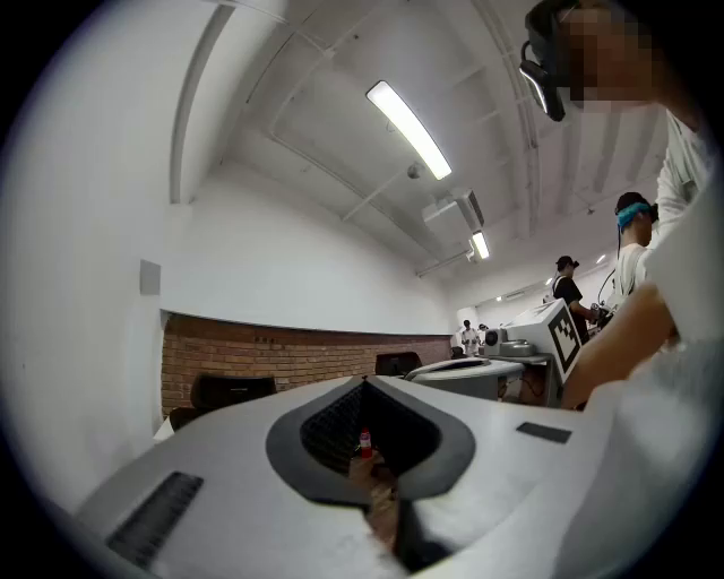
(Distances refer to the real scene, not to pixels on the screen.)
Going straight from point [444, 157] to point [508, 247] covers 4.4 m.
The estimated depth of point [214, 299] from the camera is 1.1 m.
Point [437, 234] and point [419, 157] sit about 1.3 m from each other.
How much farther point [437, 234] is than point [351, 369] from the camera: 0.7 m.
The range from the camera to point [424, 302] is 4.1 m.
Ranking point [444, 157] and point [419, 157] by depth, the farther comes out as point [419, 157].
Point [508, 247] sits 4.2 m from the camera.
